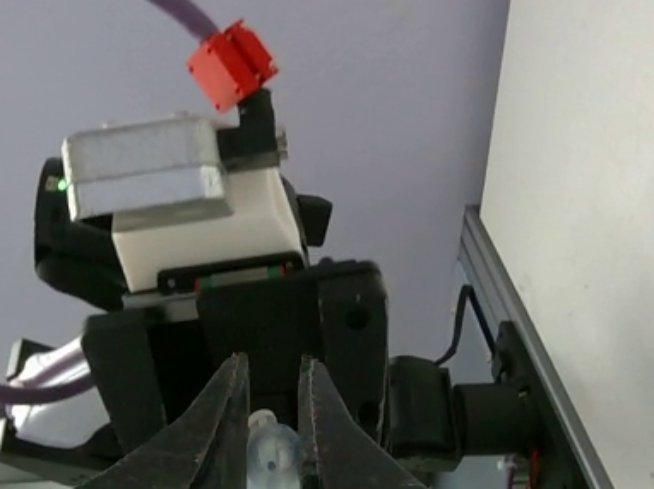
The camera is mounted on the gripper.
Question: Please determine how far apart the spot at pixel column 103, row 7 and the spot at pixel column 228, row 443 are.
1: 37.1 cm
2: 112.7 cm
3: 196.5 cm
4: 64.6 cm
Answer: 4

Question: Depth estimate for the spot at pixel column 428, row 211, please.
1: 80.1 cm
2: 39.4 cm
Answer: 1

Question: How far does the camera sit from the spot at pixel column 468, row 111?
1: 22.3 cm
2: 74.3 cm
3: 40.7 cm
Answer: 2

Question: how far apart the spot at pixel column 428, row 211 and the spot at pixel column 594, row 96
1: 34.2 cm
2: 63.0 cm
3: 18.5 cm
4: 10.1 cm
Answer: 1

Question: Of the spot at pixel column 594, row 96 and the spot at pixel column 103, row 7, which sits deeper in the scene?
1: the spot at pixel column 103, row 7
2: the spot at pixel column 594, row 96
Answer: 1

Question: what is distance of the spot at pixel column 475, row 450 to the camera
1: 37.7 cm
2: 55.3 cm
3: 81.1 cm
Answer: 2

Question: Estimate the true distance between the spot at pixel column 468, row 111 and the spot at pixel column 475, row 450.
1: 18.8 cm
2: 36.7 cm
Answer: 2

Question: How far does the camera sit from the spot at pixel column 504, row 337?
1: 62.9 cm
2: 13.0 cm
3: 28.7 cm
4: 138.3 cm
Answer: 1

